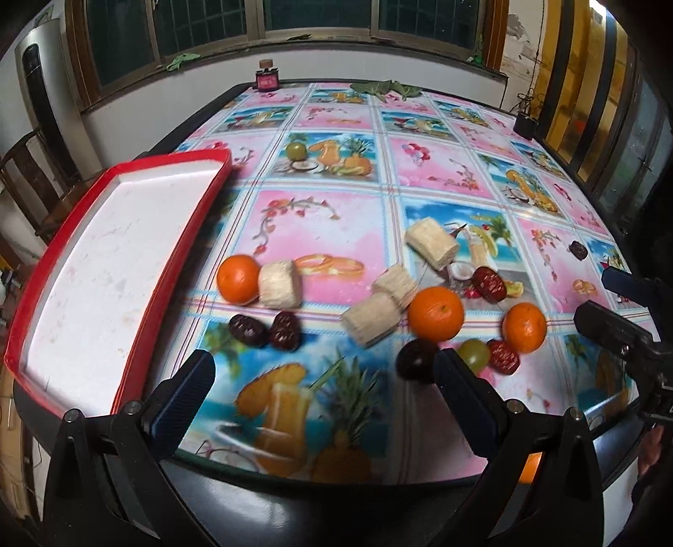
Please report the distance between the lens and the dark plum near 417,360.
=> Somewhere near 5.3 inches.
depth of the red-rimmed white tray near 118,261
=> Looks like 7.5 inches.
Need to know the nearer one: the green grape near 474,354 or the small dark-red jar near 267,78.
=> The green grape is in front.
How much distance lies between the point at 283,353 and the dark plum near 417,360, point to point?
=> Somewhere around 3.2 inches.
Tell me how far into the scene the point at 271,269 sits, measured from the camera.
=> Its depth is about 6.3 inches.
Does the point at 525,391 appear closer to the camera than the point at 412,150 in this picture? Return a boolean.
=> true
